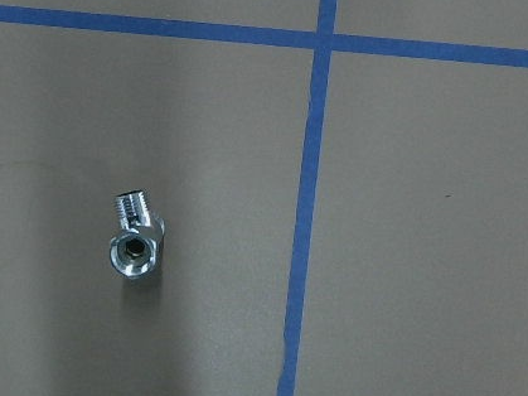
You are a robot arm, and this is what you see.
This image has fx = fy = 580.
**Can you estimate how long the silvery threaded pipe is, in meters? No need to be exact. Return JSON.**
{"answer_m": 0.05}

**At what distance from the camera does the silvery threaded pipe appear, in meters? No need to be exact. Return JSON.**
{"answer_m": 0.32}

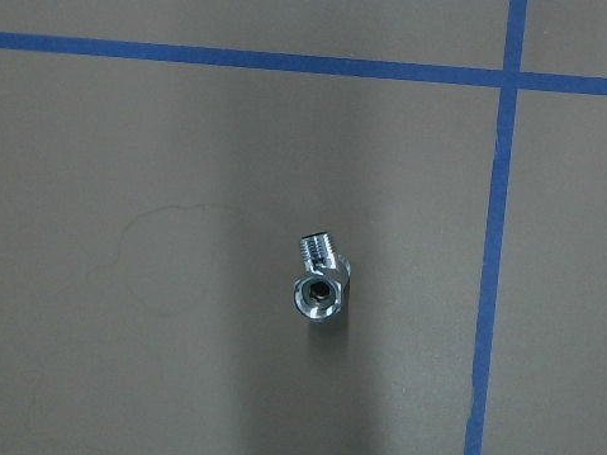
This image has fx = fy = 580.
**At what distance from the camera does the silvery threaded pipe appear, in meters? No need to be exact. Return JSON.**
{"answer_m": 0.32}

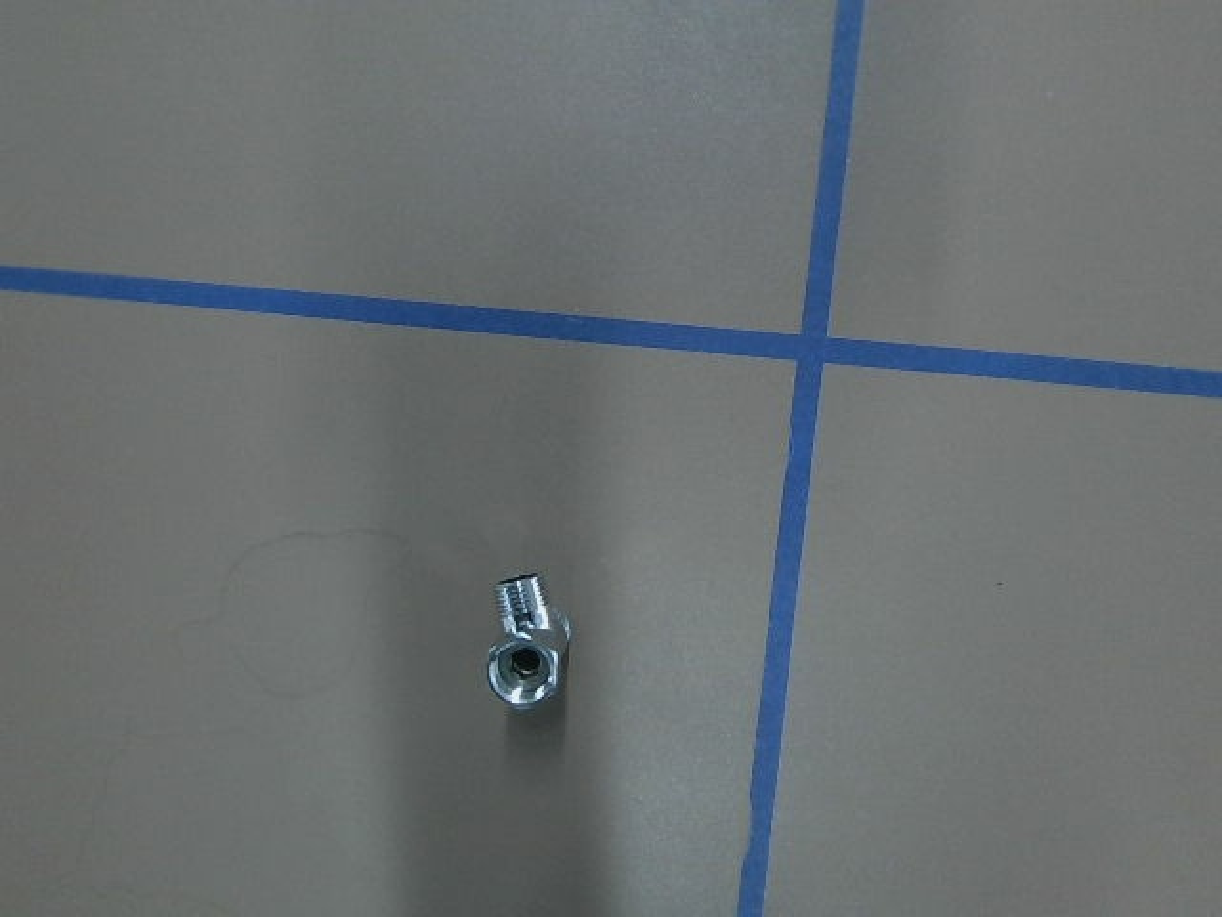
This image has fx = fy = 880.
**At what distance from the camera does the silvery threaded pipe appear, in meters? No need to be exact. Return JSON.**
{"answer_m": 0.32}

